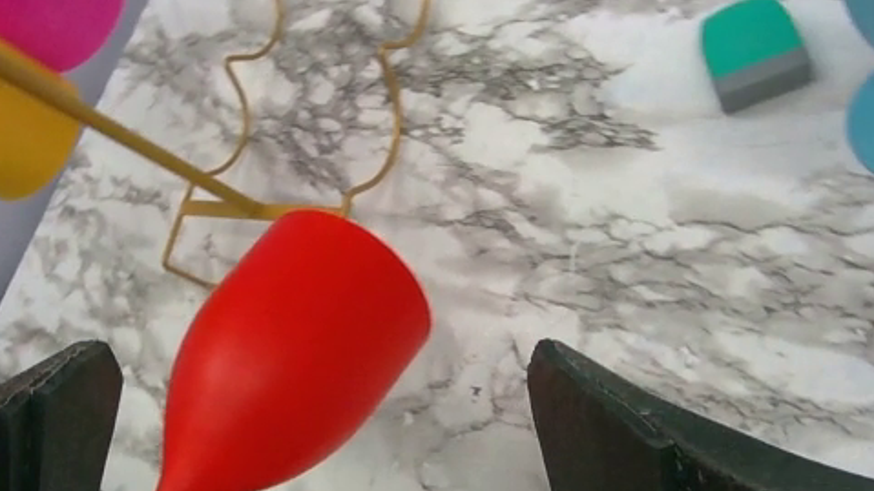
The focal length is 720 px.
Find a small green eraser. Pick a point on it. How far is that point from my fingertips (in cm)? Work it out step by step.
Where the fingertips would meet: at (318, 362), depth ≈ 14.9 cm
Small green eraser: at (756, 57), depth ≈ 35.8 cm
Forward = object depth - fingertip depth = 35.8 - 14.9 = 20.9 cm
Right of the fingertips ≈ 21.3 cm
Down from the fingertips ≈ -12.6 cm
Distance = sqrt(forward^2 + right^2 + down^2) = sqrt(20.9^2 + 21.3^2 + (-12.6)^2) = 32.4 cm
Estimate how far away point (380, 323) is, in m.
0.27
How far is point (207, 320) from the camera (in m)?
0.27
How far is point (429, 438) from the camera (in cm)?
42.4
